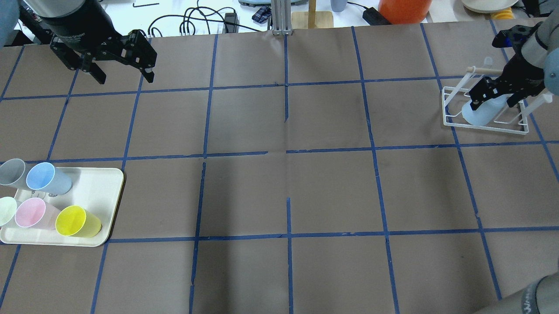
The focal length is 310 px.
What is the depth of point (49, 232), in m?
0.819
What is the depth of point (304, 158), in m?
0.870
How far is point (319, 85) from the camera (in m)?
0.977
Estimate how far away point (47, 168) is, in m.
0.835
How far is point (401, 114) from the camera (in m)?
0.912
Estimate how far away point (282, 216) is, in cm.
80.5
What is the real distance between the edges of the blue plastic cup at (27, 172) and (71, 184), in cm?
10.6
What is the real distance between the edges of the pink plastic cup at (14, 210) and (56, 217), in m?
0.098
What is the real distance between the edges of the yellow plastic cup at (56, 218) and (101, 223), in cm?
10.0
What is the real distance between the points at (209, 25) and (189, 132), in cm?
51.0
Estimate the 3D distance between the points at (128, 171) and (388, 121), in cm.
77.5
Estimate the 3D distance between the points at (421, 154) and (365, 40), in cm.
44.4
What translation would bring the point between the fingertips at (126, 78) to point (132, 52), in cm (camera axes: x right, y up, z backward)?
3.8, 2.7, 5.9
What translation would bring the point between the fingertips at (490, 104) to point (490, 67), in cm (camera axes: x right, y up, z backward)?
0.5, 9.5, -0.9
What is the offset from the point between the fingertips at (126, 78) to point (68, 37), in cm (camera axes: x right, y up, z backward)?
-0.9, 2.0, 14.0
